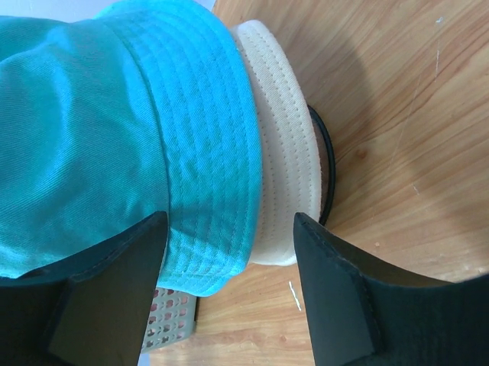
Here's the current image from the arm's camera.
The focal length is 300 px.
Because of the teal hat, which side of the frame is the safe lane, right or left?
=> Right.
After rotating the frame by 180°, which direction from the beige brim, right or left, would you look to find the teal hat?
=> Right.
